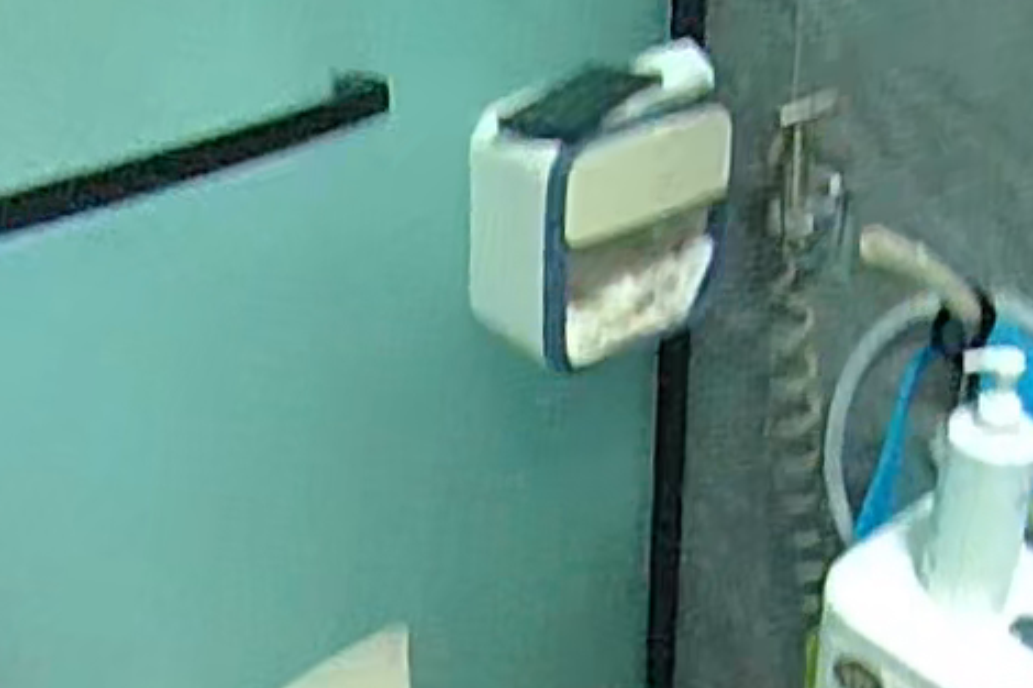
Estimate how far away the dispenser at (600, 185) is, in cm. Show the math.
Edge pixels: (592, 65), (592, 366)
Physical size ≈ 28.3 cm
Apparent size = 366 - 65 = 301 px
Focal length ≈ 1370 px
Depth = focal length × physical size / apparent size = 1370 × 28.3 / 301 = 128.8 cm
